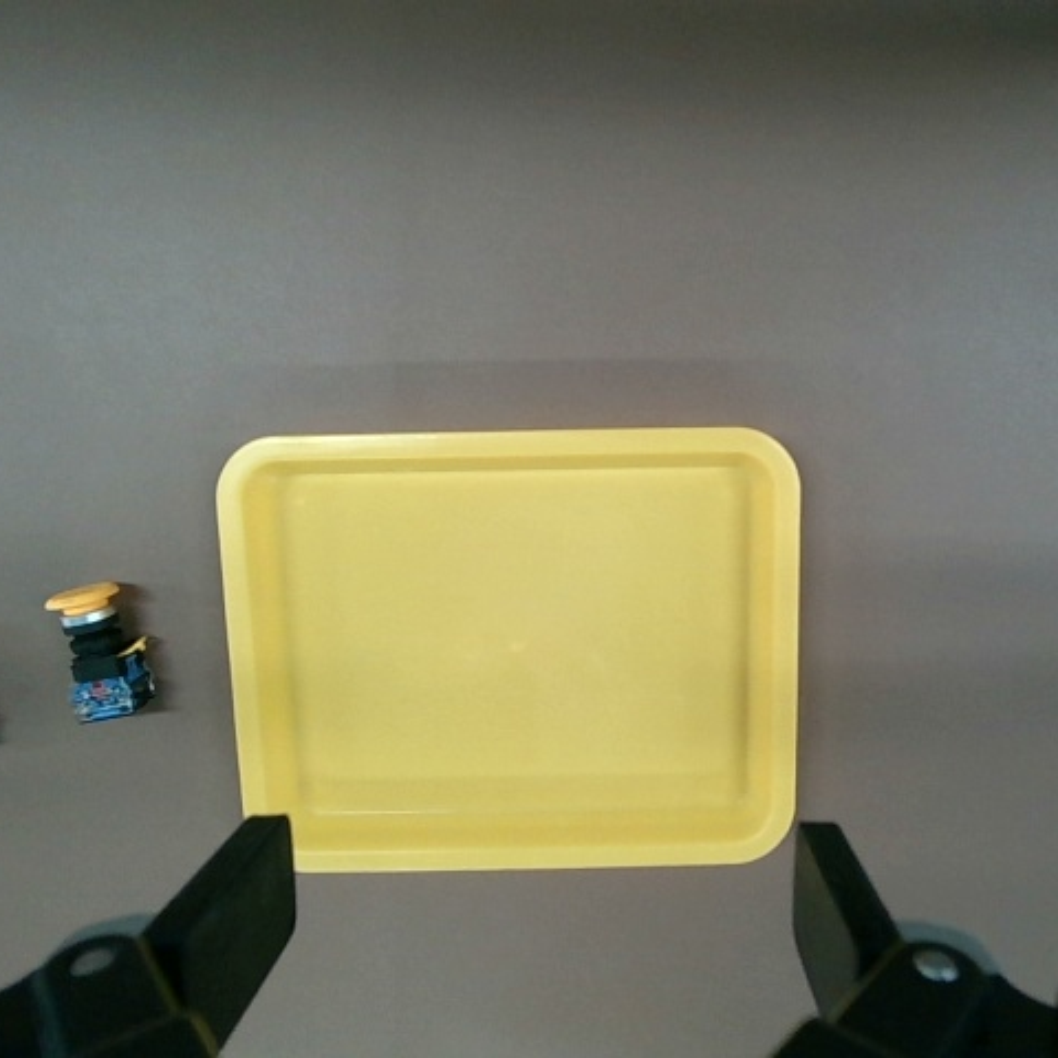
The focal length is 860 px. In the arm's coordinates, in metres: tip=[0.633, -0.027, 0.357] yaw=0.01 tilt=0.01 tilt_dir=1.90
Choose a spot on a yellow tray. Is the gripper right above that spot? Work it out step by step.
Yellow tray: at (512, 644)
Spot straight below the gripper: (588, 568)
Error right in the picture ≈ -0.047 m
Error up in the picture ≈ -0.048 m
Picture right, in the arm's axes = (cos(yaw), sin(yaw)) = (cos(0.01), sin(0.01)) = (1.000, 0.010)
Picture up, in the arm's axes = (-sin(yaw), cos(yaw)) = (-0.010, 1.000)
Move = error right * picture right + error up * picture up = -0.047 * (1.000, 0.010) + (-0.048) * (-0.010, 1.000) = (-0.047, -0.048) m
Goal = tip + move = (0.633, -0.027) + (-0.047, -0.048) = (0.586, -0.075) m
Length of the move = sqrt((-0.047)^2 + (-0.048)^2) = 0.067 m
Lined up (within 0.02 m)? 0.067 >= 0.02, so no
